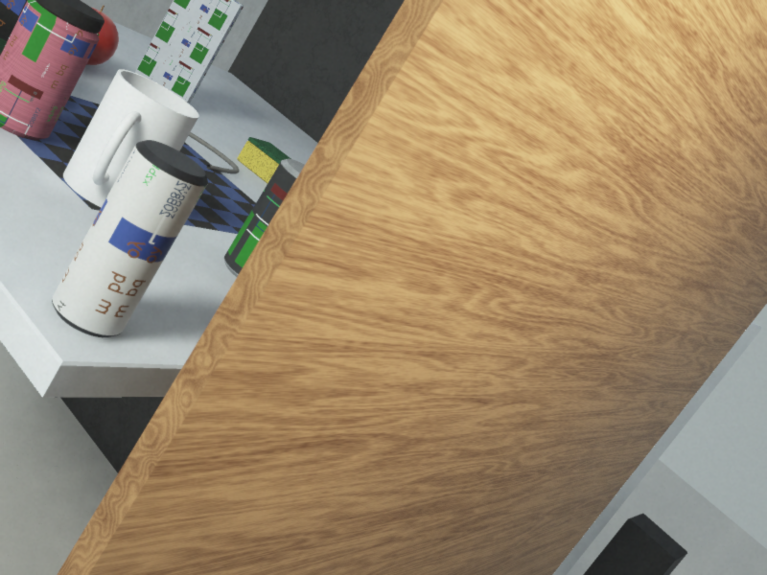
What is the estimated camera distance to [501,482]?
98.5cm

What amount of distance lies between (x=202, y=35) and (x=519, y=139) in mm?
929

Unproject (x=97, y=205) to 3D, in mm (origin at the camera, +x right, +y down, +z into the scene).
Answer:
(-267, -76, 837)

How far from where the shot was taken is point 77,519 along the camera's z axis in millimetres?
1867

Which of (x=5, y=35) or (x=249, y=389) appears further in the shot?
(x=5, y=35)

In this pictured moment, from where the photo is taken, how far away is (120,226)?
0.59 meters

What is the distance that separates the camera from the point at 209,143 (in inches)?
51.59

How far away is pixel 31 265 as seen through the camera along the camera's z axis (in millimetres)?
657

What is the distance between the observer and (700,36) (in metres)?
0.65

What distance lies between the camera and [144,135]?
2.689ft

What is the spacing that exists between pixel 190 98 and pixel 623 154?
89.2cm

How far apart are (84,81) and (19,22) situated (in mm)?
365

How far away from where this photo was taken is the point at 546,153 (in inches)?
23.37

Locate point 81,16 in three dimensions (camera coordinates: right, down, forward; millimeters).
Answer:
(-284, -255, 843)

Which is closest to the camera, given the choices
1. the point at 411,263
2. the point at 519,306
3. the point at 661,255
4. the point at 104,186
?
the point at 411,263

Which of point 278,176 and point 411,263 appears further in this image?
point 278,176

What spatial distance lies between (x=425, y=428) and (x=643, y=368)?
0.47 m
